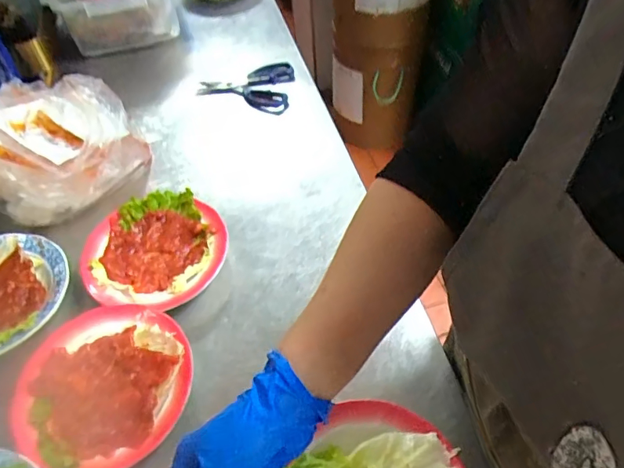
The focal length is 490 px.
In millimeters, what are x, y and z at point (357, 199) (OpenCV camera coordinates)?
(60, -45, 641)

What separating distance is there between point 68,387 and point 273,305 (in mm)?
221

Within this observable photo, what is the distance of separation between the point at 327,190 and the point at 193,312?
23.2 cm

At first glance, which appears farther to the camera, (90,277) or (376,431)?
(90,277)

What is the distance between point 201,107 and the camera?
789 millimetres

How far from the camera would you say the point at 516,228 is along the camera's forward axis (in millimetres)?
245

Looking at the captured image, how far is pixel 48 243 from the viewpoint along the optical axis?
1.904 feet

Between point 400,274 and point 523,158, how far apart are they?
13.7 cm

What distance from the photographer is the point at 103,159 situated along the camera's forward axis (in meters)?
0.579

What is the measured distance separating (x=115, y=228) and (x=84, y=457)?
0.259 meters

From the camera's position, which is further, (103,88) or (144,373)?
(103,88)

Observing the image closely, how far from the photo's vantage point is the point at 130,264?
0.572m

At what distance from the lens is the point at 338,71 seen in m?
1.538

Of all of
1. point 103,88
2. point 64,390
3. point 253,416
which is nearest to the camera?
point 253,416

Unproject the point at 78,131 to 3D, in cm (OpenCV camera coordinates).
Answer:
(-28.4, -12.5, 59.6)

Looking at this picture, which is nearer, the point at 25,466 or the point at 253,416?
the point at 253,416

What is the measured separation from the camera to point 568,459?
25.2cm

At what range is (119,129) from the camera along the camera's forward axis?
0.644 metres

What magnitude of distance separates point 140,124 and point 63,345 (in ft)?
1.113

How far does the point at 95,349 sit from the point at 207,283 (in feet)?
0.432

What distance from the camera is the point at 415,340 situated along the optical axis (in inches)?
19.49

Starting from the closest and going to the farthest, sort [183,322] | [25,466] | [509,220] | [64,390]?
[509,220] < [25,466] < [64,390] < [183,322]

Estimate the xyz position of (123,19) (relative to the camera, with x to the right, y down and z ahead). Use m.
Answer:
(-0.313, -0.356, 0.813)
